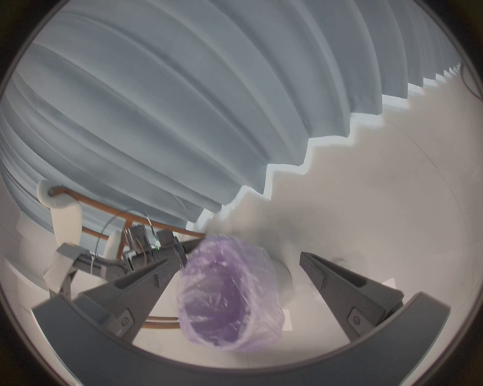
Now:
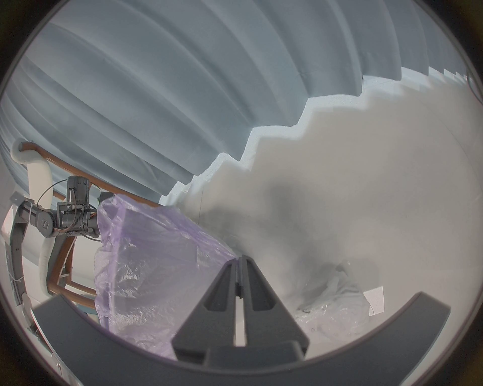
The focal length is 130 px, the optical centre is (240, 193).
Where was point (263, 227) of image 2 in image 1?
[288, 240]
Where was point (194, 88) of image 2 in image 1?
[228, 145]
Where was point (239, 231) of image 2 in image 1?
[271, 245]
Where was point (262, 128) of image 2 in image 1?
[275, 165]
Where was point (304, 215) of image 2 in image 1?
[315, 230]
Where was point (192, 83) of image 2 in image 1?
[226, 141]
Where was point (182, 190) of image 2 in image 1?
[208, 216]
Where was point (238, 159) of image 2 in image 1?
[261, 192]
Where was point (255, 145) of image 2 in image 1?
[271, 178]
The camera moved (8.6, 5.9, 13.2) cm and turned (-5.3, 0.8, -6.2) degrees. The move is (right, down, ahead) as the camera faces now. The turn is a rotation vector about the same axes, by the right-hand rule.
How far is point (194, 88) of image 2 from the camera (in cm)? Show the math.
In image 1: (228, 145)
Lens distortion: too large to triangulate
Estimated depth: about 24.8 cm
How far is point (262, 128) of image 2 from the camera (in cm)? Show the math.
In image 1: (275, 165)
Lens distortion: too large to triangulate
Estimated depth: about 40.4 cm
